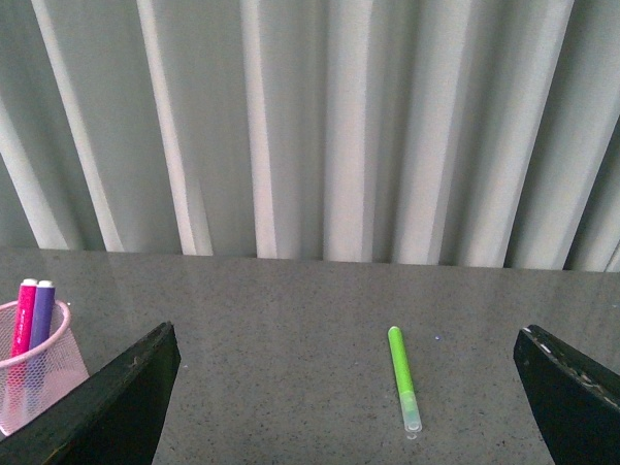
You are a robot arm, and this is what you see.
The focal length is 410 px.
### Operator question: how far should I jog the arm left/right and up/down to center on the cup at pixel x=27, y=378 (cm)?
left 23 centimeters and down 19 centimeters

### Moving forward 40 centimeters along where it's aimed, does the hand stay short of the cup at pixel x=27, y=378? True or false?
false

